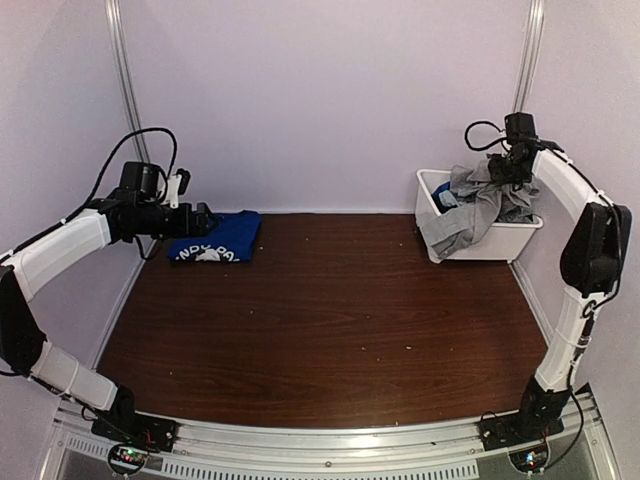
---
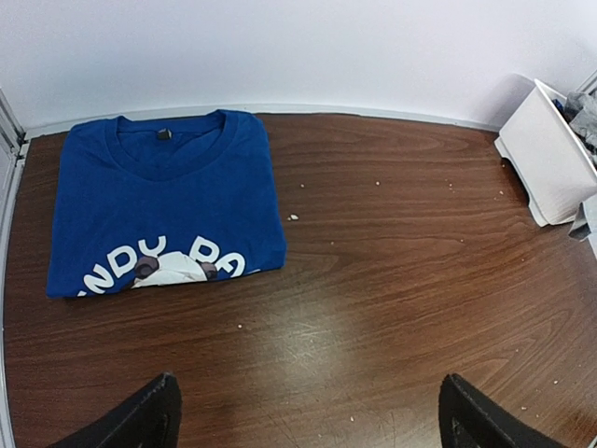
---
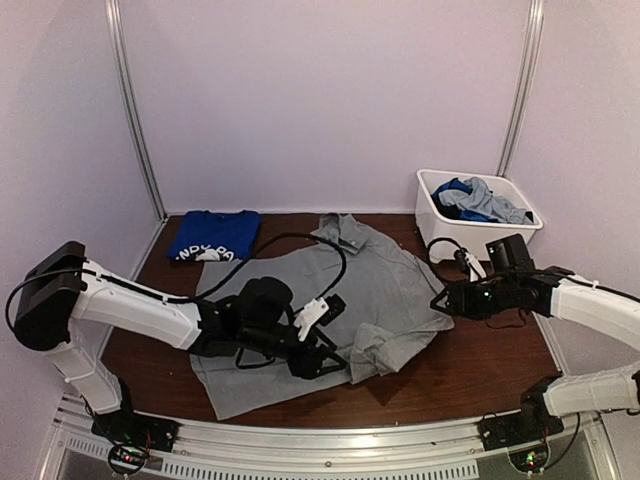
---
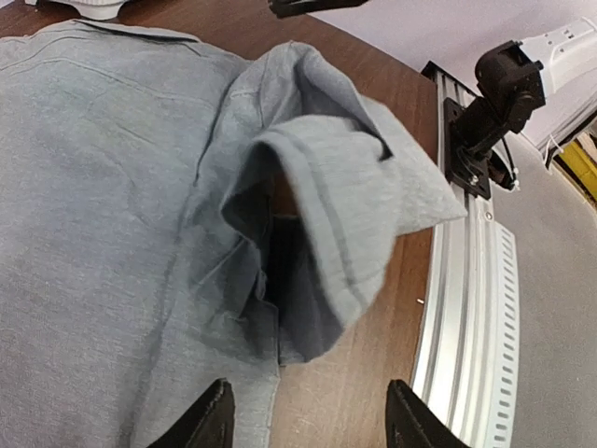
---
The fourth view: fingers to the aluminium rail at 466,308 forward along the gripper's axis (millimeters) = 139
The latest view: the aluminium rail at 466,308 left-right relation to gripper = right
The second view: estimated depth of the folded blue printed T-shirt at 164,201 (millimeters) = 312
